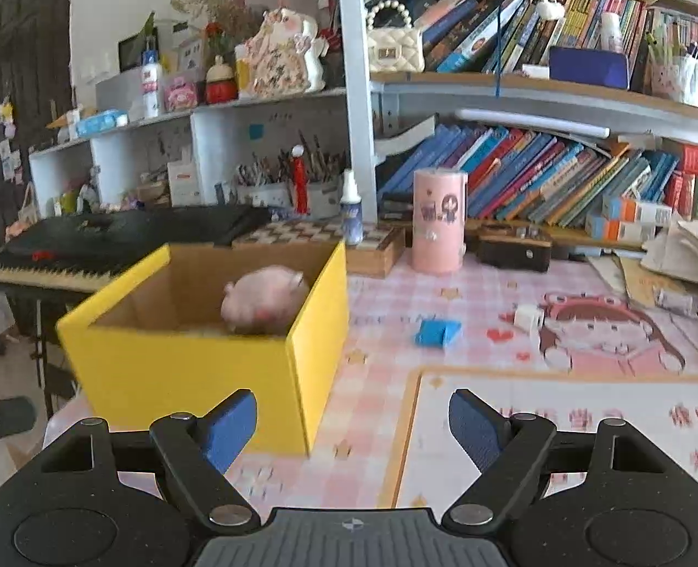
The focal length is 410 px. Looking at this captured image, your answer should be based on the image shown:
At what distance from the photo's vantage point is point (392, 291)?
0.600 m

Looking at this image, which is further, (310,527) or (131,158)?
(131,158)

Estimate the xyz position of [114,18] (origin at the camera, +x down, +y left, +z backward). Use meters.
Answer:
(-0.919, 0.801, -1.018)

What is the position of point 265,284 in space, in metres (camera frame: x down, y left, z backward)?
(0.001, 0.087, -0.423)

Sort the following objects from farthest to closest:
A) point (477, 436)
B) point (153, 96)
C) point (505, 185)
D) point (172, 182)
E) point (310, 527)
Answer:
point (172, 182) → point (153, 96) → point (505, 185) → point (477, 436) → point (310, 527)

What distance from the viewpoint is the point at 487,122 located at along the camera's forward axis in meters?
0.695

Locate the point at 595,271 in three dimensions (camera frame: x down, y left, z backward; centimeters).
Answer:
(-2.5, -43.7, -63.3)

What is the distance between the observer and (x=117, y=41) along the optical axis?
3.438 ft

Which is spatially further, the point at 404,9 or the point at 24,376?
the point at 24,376

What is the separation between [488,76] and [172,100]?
71.2cm

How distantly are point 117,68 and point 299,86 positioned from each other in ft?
2.903

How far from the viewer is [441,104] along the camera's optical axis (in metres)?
0.854

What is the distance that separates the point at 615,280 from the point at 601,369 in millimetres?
272

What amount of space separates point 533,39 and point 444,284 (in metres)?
0.507

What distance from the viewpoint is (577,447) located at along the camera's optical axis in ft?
0.249

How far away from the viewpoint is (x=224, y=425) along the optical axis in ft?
0.333

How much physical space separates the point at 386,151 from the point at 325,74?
0.639 feet

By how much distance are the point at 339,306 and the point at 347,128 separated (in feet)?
2.247

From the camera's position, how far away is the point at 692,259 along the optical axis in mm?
524

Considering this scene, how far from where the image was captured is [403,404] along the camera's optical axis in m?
0.374

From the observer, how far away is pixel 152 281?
1.502 feet

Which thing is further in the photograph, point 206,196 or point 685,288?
point 206,196

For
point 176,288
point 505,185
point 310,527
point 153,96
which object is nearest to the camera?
point 310,527
